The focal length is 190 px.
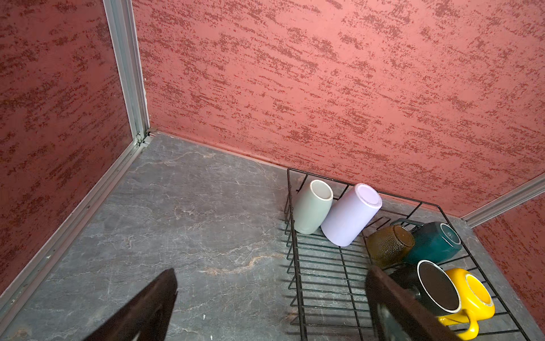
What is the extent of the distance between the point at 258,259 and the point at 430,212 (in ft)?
2.201

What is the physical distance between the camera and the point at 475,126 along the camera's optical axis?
1.608 ft

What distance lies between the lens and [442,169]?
1.949 ft

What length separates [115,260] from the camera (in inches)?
12.67

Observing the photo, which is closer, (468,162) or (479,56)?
(479,56)

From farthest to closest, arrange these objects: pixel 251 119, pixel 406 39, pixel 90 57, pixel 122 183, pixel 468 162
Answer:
1. pixel 468 162
2. pixel 251 119
3. pixel 122 183
4. pixel 406 39
5. pixel 90 57

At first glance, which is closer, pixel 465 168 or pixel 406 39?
pixel 406 39

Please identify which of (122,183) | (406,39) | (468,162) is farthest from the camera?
(468,162)

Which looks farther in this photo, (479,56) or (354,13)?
(479,56)

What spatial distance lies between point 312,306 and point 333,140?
0.383 meters

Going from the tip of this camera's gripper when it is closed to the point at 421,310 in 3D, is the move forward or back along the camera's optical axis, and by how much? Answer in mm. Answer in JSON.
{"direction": "back", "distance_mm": 27}

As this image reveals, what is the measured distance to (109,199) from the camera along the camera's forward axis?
0.380 meters

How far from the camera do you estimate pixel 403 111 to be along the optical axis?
473 mm

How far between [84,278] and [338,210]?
461 millimetres

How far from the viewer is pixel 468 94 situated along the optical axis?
43.6 centimetres

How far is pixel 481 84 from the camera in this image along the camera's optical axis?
0.421 metres

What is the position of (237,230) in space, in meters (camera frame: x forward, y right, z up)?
(0.423, -0.072, -0.127)

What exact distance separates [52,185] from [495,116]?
951 mm

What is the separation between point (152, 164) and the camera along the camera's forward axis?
46.4 centimetres

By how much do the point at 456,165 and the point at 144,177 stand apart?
0.867 meters

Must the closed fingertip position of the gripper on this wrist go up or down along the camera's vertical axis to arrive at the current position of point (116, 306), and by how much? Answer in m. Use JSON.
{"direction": "down", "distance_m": 0.142}

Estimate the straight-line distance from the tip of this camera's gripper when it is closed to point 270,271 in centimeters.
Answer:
32.8

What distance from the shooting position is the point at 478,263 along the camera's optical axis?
1.969ft

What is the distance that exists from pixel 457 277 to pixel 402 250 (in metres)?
0.096

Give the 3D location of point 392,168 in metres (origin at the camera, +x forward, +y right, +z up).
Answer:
(0.603, 0.387, 0.003)

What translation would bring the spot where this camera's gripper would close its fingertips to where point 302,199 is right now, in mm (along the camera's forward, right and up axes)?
(313, 69, -10)

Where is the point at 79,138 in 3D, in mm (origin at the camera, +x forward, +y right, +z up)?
(361, -362, 55)
